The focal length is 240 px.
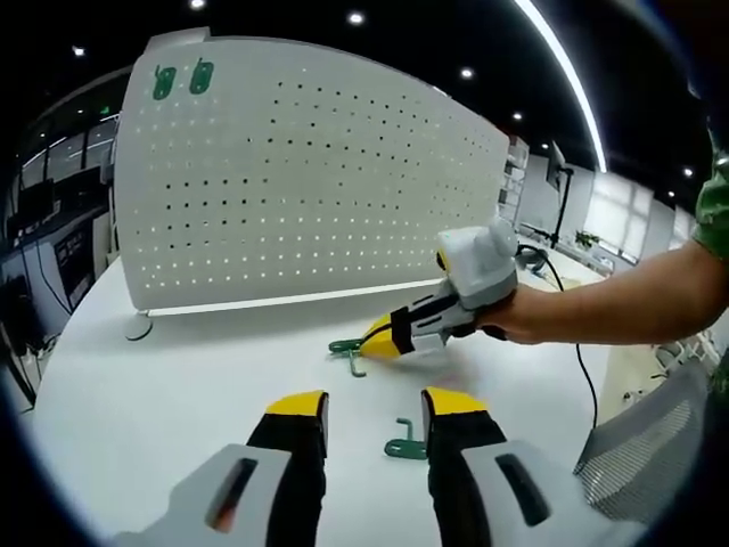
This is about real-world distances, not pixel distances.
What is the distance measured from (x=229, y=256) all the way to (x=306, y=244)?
110 mm

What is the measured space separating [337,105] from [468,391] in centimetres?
38.9

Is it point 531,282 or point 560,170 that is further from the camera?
point 560,170

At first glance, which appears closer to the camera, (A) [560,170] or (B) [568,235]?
(A) [560,170]

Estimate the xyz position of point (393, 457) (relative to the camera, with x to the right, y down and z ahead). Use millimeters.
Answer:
(19, 150, 162)

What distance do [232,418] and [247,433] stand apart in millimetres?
21

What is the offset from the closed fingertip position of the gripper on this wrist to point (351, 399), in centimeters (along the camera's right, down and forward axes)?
(-1.6, 6.8, 9.2)

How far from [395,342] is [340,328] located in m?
0.10

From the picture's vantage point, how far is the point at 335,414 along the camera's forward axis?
0.645 ft

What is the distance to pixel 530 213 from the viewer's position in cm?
426.1

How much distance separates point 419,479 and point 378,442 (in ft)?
0.17

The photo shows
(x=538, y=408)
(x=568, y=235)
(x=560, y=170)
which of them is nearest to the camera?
(x=538, y=408)

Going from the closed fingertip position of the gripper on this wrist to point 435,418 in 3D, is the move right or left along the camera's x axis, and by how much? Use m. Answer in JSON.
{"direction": "right", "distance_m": 0.027}

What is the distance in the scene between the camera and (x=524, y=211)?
14.324 feet

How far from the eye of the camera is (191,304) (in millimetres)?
273

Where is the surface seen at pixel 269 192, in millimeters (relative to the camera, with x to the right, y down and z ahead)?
(-126, -109, 269)

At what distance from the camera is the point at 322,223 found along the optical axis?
32.6cm

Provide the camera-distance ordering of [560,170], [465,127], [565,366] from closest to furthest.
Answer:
[565,366]
[465,127]
[560,170]

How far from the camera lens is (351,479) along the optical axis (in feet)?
0.46

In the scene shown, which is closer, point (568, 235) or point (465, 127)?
point (465, 127)

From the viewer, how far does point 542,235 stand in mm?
1639

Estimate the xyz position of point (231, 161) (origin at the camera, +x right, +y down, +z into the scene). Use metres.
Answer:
(-0.165, -0.140, 0.227)

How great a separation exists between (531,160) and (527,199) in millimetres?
1020

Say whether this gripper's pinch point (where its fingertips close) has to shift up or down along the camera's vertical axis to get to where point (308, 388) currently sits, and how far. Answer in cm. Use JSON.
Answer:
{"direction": "down", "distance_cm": 5.9}

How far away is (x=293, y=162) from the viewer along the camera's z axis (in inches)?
10.47

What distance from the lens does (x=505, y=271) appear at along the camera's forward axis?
194 millimetres

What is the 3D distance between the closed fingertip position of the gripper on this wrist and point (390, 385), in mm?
134
